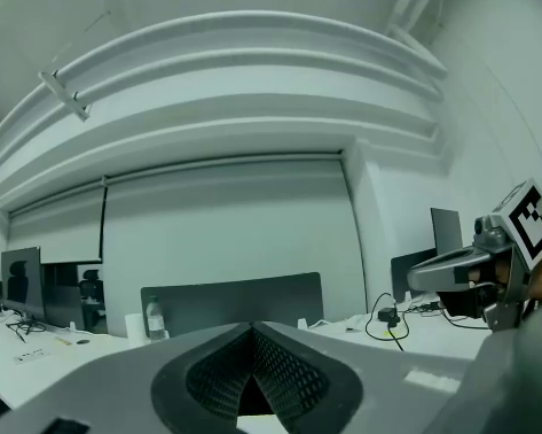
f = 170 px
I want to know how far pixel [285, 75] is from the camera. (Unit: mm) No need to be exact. approximately 1003 mm
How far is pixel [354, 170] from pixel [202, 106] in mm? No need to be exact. approximately 1052 mm
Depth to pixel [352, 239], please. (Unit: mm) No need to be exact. approximately 1079 mm
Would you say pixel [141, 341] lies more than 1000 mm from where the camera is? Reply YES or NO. NO
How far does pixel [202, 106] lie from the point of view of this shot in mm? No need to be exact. approximately 926 mm
